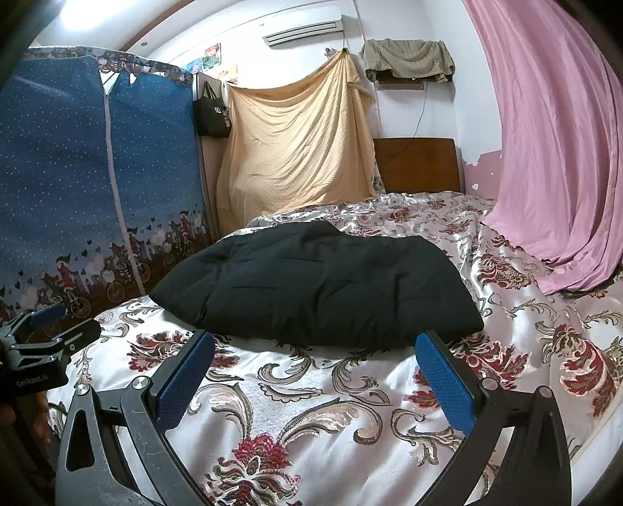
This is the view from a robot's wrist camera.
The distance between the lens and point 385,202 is 158.3 cm.
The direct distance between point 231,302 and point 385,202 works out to 147.9 cm.
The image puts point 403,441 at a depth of 12.0 cm.
